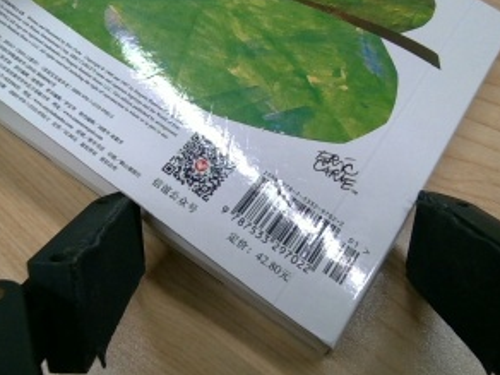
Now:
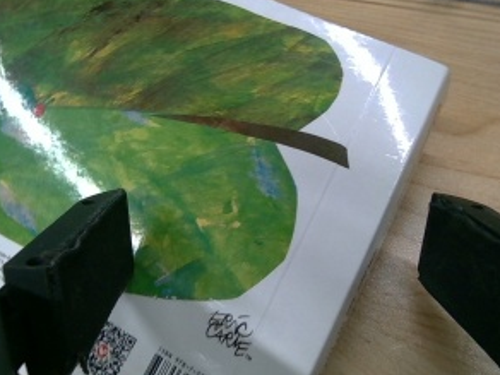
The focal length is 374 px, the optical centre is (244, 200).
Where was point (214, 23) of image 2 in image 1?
out of view
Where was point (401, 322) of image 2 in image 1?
hidden
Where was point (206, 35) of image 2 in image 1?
out of view
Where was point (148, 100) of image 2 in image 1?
out of view
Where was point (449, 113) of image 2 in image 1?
hidden
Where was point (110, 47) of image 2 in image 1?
out of view
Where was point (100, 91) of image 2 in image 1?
out of view
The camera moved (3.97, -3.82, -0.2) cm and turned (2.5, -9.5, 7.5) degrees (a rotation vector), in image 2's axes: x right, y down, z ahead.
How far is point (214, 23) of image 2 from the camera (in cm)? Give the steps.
In image 1: out of view, so can't triangulate
Estimated depth ≈ 11.2 cm
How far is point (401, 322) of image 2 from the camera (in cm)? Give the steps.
In image 1: hidden, so can't triangulate
Estimated depth ≈ 10.2 cm
